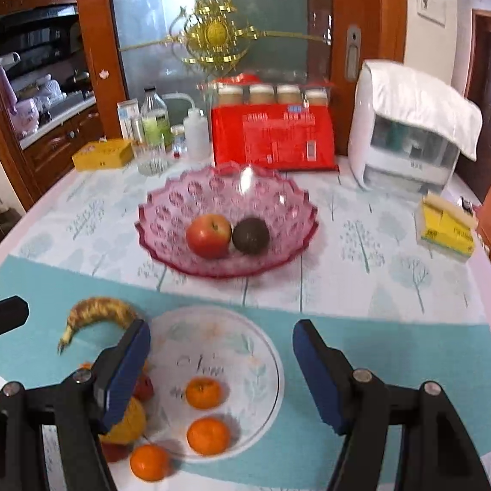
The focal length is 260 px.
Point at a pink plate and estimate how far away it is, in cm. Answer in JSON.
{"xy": [233, 190], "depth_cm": 49.0}
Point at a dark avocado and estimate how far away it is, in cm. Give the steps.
Position in the image: (249, 235)
Opposite edges: (232, 236), (269, 236)
Apparent span = 269 - 232 = 37 px
Real span ≈ 5.5 cm
Distance from the camera = focal length · real span / apparent span = 260 · 5.5 / 37 = 38.6 cm
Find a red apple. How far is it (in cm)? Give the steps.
Position in the image: (209, 232)
Opposite edges: (185, 236), (231, 236)
Apparent span = 231 - 185 = 46 px
Real span ≈ 6.7 cm
Distance from the camera = focal length · real span / apparent span = 260 · 6.7 / 46 = 37.9 cm
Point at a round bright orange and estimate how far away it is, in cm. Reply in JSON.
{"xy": [207, 435], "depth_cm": 21.3}
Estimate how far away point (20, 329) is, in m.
0.333
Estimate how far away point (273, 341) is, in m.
0.318
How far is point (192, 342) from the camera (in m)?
0.323
